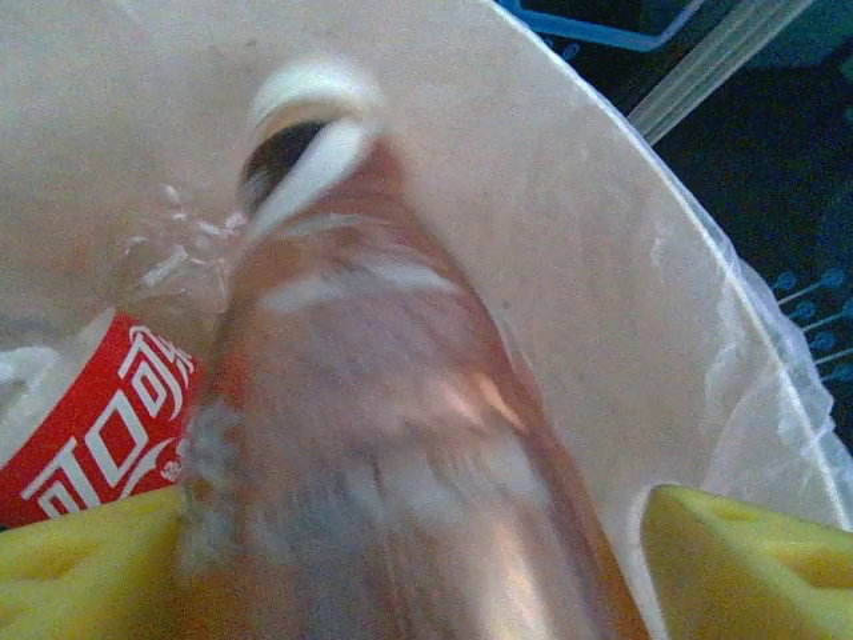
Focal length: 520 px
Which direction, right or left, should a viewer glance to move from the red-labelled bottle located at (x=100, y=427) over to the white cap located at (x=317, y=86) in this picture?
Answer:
Right.
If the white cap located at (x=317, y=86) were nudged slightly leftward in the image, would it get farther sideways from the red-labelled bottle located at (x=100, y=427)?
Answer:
No.
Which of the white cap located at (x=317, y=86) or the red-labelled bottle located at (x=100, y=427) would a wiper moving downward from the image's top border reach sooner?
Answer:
The white cap.
